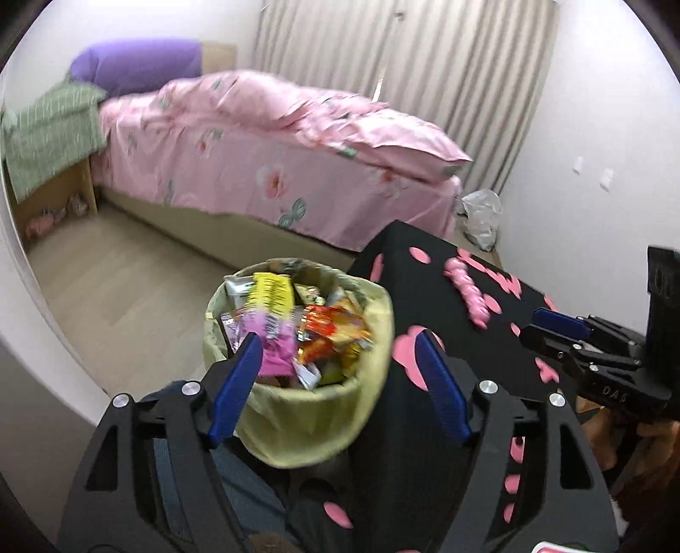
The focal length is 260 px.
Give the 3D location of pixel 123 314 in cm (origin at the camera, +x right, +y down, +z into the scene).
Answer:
(-79.0, 15.8, 72.2)

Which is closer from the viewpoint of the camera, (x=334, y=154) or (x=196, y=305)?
(x=334, y=154)

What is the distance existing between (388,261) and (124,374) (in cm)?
84.6

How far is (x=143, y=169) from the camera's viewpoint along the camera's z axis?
33.54 inches

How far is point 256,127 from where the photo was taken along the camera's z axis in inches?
24.97

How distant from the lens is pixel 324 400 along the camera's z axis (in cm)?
23.3

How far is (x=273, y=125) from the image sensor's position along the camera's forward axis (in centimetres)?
60.9

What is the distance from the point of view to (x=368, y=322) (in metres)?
0.31

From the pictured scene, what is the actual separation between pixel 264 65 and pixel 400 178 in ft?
8.35

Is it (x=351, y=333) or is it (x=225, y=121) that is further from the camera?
(x=225, y=121)

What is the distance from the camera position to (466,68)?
152.6cm

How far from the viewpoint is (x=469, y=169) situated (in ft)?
6.67

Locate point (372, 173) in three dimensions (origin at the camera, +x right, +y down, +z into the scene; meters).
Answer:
(0.087, -0.242, 0.615)

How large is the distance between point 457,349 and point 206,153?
2.863 ft

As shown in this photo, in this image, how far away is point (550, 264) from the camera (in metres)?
1.02

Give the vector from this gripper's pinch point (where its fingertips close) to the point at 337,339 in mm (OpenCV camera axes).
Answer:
(1, 36, 135)

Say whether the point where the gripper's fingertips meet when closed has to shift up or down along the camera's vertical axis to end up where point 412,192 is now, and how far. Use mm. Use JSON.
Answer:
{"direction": "up", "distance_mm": 230}

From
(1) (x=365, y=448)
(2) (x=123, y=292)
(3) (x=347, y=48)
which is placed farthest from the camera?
(3) (x=347, y=48)

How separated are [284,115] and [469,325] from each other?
0.60m

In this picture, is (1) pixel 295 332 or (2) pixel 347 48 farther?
(2) pixel 347 48

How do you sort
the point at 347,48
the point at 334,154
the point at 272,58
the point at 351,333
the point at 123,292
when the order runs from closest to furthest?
the point at 351,333, the point at 334,154, the point at 123,292, the point at 347,48, the point at 272,58

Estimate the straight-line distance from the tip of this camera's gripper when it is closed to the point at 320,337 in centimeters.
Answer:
14.6

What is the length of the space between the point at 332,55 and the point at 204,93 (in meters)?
1.92

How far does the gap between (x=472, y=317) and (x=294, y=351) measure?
0.26 m

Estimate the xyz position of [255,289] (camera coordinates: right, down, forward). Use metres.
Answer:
(-0.094, 0.021, 0.290)

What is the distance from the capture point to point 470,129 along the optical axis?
1.84 m

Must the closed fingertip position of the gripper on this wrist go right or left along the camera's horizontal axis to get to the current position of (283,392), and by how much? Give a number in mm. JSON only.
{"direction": "left", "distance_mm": 51}
